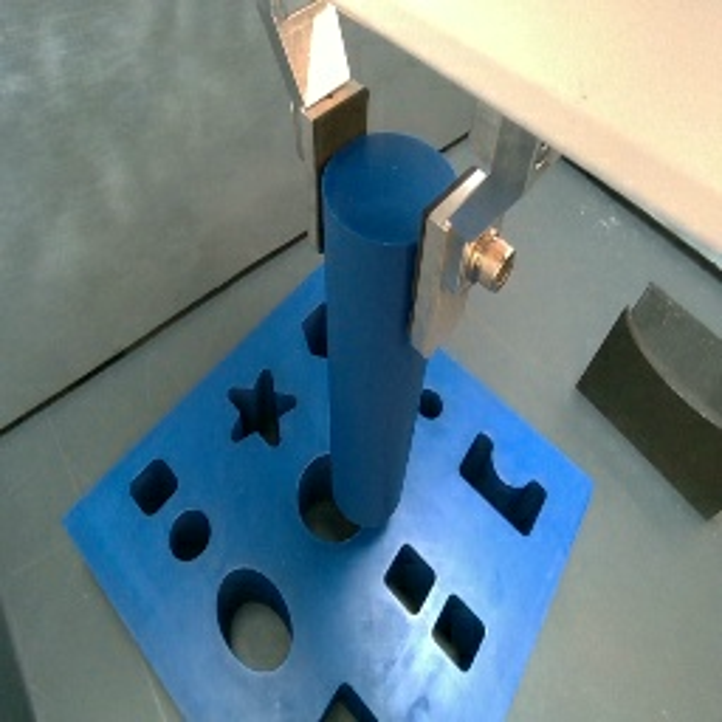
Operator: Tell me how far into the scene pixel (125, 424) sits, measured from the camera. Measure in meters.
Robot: 0.330 meters
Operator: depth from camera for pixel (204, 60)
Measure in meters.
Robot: 0.371 meters
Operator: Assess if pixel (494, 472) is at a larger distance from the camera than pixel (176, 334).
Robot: no
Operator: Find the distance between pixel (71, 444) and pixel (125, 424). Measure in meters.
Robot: 0.037 meters
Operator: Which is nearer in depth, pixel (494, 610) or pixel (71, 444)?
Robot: pixel (494, 610)
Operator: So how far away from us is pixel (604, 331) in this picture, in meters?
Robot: 0.418 meters
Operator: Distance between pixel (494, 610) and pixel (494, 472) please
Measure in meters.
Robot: 0.066 meters
